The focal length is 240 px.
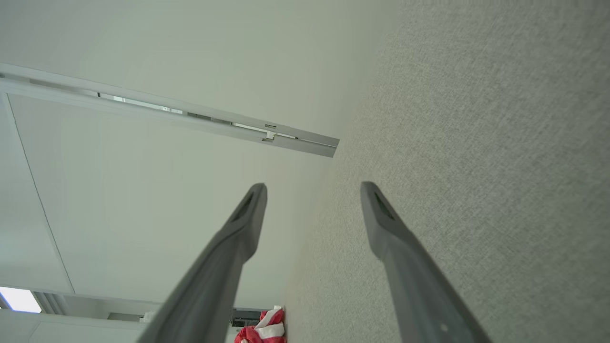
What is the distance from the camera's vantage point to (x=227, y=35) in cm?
61.0

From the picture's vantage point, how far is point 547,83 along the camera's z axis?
120 mm

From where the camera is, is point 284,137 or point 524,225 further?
point 284,137

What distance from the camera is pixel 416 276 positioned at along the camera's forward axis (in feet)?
0.217

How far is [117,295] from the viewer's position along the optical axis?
1126 millimetres

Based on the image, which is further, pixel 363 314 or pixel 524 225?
pixel 363 314

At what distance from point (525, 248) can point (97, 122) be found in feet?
3.165

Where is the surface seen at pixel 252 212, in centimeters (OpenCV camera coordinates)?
(-2.0, 1.6, 9.2)

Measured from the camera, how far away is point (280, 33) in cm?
61.7

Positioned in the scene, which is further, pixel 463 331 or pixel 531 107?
pixel 531 107

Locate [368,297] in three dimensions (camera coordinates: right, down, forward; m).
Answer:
(0.066, 0.132, 0.241)

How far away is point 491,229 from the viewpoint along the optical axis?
0.454 ft

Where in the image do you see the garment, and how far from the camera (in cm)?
(265, 328), 50.9 cm

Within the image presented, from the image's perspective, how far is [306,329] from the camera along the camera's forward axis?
39.7 centimetres

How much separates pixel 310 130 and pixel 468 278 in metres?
0.658

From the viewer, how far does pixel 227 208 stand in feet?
2.959

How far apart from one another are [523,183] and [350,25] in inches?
24.84

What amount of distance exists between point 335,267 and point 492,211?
0.229 metres
